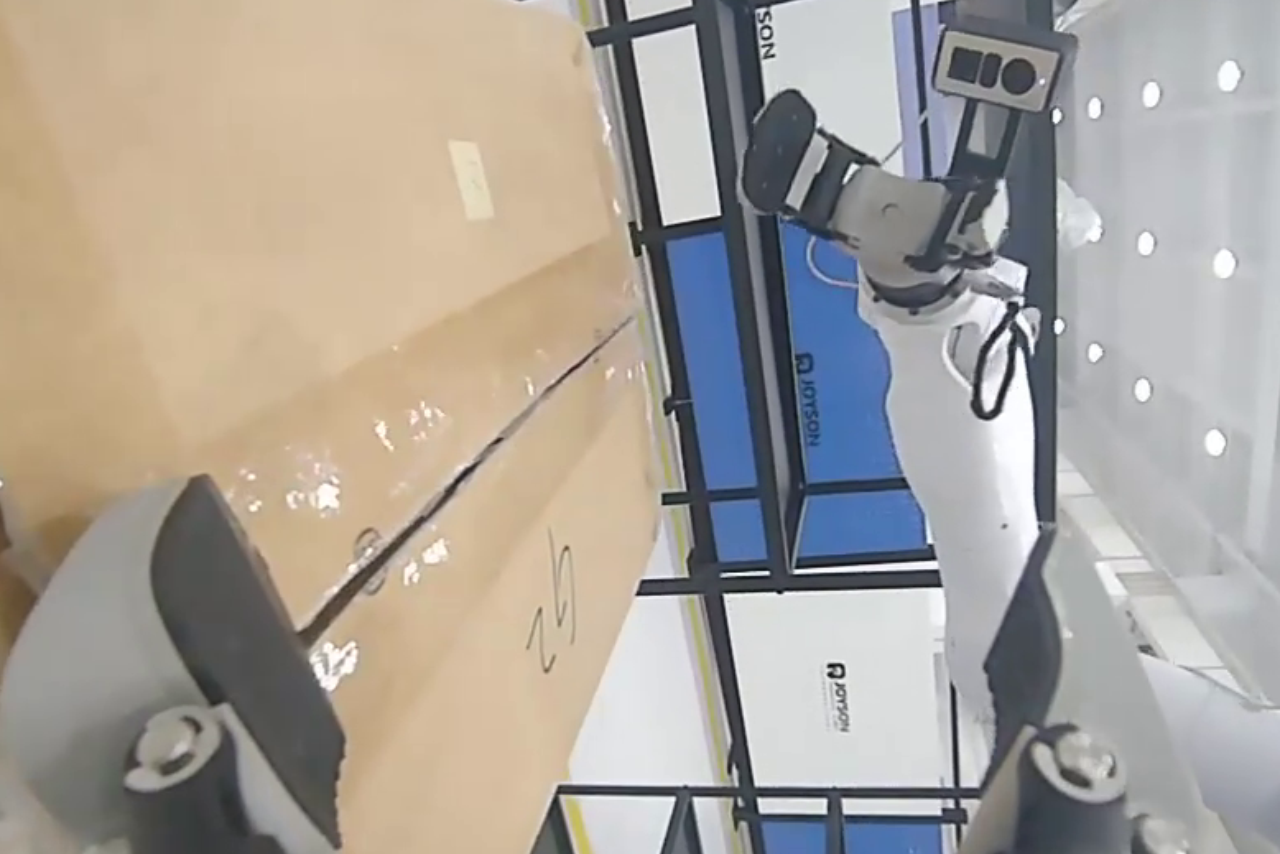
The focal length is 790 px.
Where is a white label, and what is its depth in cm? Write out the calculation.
Pixel: (471, 175)
Endpoints: (463, 142), (480, 219)
Apparent size = √((480 - 463)² + (219 - 142)²) = 79 px
Real size ≈ 2.1 cm
Distance = focal length × real size / apparent size = 790 × 2.1 / 79 = 21.0 cm
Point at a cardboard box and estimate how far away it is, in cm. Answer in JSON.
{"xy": [53, 181], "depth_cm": 9.6}
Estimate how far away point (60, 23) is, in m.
0.098
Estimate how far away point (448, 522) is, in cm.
18.9
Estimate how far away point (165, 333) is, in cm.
11.2
